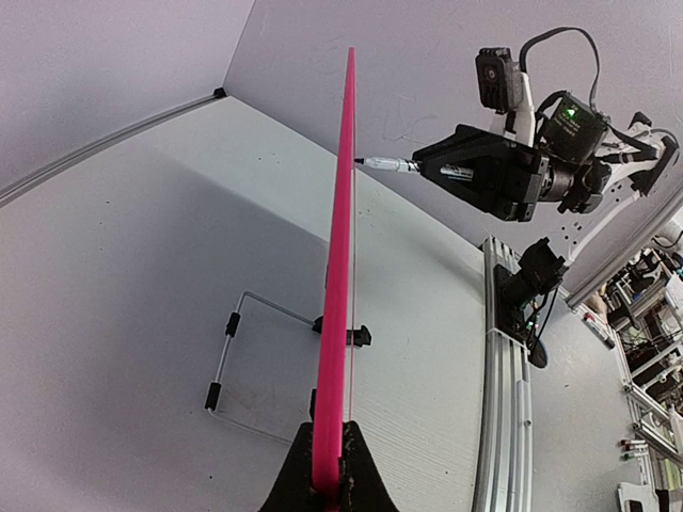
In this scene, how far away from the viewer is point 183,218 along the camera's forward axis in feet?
1.566

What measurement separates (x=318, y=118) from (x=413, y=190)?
278mm

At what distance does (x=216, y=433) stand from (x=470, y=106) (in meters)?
0.731

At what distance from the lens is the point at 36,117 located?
37.6 centimetres

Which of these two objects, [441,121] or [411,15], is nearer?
[411,15]

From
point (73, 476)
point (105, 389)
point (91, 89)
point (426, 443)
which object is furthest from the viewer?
point (91, 89)

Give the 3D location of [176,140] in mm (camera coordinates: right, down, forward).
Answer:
(-281, -197, 595)

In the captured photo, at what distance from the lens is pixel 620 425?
1.871 ft

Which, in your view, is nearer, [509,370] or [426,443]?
[426,443]

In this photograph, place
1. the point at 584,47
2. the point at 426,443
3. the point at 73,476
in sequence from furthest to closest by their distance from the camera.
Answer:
1. the point at 584,47
2. the point at 426,443
3. the point at 73,476

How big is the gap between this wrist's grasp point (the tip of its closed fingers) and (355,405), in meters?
0.327

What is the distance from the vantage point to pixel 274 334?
41.6 cm

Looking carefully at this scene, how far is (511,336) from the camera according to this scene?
0.591 m

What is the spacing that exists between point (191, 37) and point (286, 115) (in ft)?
1.008

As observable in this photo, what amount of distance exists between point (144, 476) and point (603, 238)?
0.969 metres

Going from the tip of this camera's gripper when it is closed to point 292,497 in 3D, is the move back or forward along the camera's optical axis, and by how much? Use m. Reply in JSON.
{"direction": "back", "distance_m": 0.035}

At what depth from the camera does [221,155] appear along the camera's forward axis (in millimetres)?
619

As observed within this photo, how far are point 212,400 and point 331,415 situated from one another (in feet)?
1.000

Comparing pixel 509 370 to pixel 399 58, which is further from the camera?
pixel 399 58

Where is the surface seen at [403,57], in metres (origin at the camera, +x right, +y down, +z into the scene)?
(0.149, -0.402, 0.678)

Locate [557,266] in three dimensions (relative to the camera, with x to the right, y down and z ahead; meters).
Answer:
(0.398, 0.029, 0.559)

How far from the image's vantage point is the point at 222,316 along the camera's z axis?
1.320 ft

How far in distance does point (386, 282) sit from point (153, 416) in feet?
1.286

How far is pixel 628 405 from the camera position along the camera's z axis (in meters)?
0.636

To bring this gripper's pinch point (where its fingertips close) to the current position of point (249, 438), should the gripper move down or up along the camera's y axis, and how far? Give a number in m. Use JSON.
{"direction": "down", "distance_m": 0.134}

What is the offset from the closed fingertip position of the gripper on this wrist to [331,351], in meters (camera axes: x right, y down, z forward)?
(-0.001, -0.029, -0.013)

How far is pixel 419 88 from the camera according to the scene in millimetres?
704
